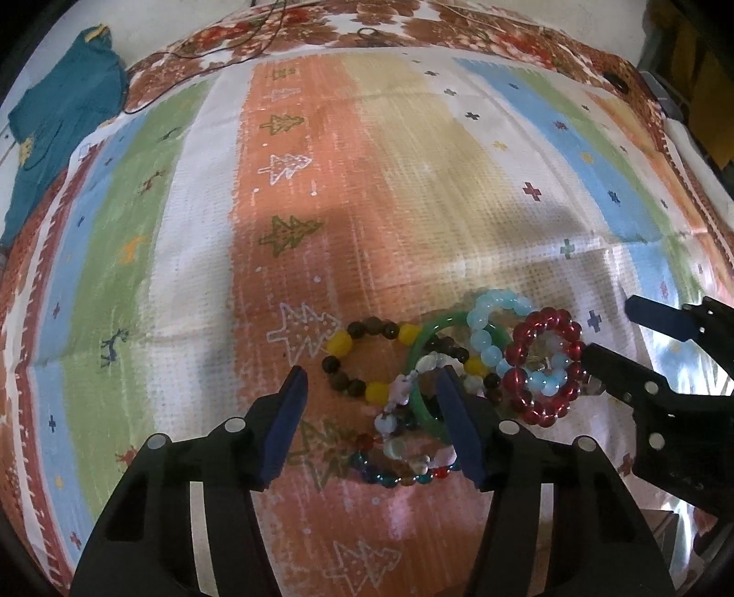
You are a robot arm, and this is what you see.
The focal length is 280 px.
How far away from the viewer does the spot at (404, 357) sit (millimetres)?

149 millimeters

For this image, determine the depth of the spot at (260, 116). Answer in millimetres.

223 millimeters

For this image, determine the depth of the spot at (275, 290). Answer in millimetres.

159 millimeters

